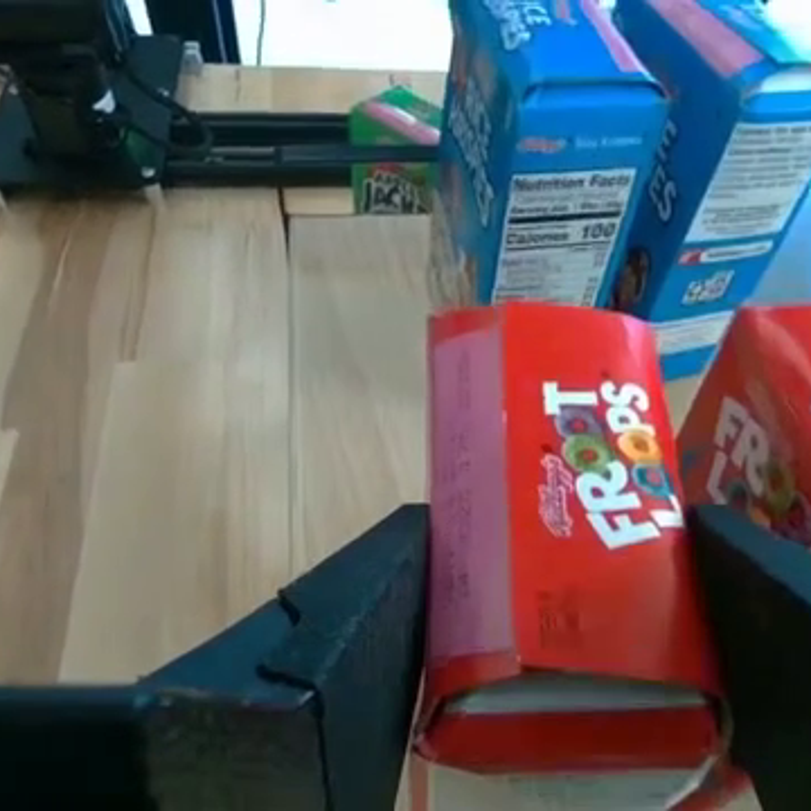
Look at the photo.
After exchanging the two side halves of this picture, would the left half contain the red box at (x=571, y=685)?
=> yes
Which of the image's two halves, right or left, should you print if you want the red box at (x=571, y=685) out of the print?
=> left
